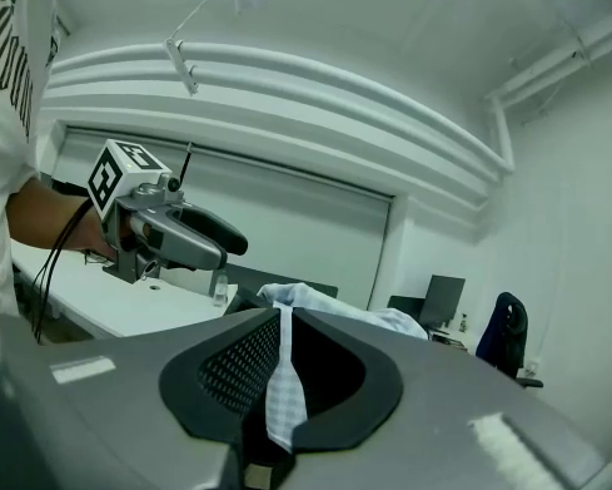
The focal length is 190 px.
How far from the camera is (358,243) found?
1.521 meters

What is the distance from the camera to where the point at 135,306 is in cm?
67.5

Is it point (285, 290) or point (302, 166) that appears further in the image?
point (302, 166)

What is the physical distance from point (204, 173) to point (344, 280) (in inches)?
54.50

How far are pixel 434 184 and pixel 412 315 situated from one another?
1091 millimetres

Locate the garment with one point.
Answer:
[351, 313]

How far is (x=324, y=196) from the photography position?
144.6cm

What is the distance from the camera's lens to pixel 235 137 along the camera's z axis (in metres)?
1.116

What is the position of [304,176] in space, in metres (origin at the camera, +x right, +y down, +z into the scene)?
(-0.004, -0.523, 1.378)

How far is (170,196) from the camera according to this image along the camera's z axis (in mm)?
184

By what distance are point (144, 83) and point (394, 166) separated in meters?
2.056

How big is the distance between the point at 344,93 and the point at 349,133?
0.266 meters

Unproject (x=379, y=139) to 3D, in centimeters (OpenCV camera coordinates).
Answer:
(53.9, -72.7, 118.3)

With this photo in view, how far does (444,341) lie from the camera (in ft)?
3.711

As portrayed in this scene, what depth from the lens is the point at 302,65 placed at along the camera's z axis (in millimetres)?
635

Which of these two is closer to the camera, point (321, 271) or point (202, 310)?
point (202, 310)

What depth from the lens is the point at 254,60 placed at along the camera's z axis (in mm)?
610

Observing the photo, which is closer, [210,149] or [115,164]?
[115,164]
